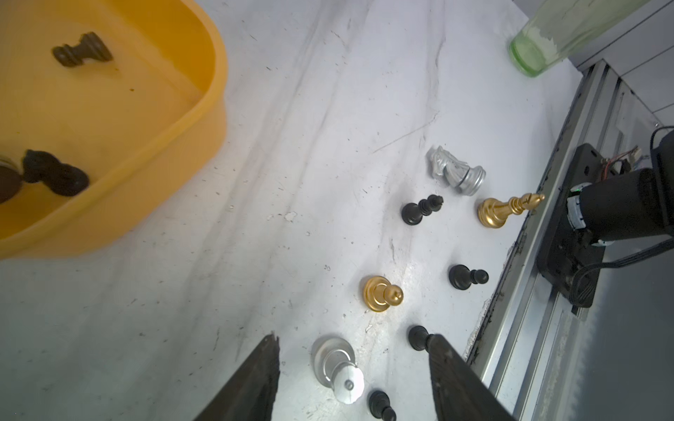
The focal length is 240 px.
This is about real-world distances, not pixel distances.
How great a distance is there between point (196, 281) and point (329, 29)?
24.1 cm

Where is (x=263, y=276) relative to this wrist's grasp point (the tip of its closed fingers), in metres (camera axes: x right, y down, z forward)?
(-0.059, -0.006, 0.073)

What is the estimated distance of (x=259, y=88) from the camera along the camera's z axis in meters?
0.199

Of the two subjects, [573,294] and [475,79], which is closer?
[573,294]

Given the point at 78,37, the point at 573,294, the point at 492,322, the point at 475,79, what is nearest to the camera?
the point at 78,37

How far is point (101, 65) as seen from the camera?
0.539 feet

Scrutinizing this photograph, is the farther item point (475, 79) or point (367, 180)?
point (475, 79)

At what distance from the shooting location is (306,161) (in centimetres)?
19.7

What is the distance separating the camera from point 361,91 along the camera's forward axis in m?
0.230

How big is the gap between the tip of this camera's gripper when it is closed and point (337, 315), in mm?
86

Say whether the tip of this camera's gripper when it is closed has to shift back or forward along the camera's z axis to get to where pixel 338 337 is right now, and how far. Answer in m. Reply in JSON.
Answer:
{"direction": "forward", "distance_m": 0.079}

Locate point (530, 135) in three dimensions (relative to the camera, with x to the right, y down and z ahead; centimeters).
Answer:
(22.6, -8.6, 29.1)

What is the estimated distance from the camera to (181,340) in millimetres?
146

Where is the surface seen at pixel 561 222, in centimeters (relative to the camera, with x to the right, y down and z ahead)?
(23.2, 1.2, 25.6)

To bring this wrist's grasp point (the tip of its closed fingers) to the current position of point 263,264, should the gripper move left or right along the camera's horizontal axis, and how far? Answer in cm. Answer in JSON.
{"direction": "left", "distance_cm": 6.0}

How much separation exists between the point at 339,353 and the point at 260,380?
0.095 m

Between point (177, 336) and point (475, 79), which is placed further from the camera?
point (475, 79)

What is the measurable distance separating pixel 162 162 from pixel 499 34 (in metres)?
0.414

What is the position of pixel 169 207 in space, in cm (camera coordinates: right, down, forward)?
(-12.0, -0.2, 16.1)

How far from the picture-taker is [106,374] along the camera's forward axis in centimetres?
13.3

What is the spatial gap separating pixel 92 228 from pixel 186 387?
99 mm

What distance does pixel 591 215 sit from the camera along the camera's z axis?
0.822ft

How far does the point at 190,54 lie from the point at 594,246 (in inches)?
16.61

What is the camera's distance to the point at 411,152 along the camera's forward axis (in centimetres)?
23.2

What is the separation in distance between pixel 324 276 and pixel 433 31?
0.293 m

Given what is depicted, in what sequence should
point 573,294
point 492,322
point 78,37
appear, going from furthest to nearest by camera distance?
point 573,294, point 492,322, point 78,37

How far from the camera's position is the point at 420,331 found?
0.185 metres
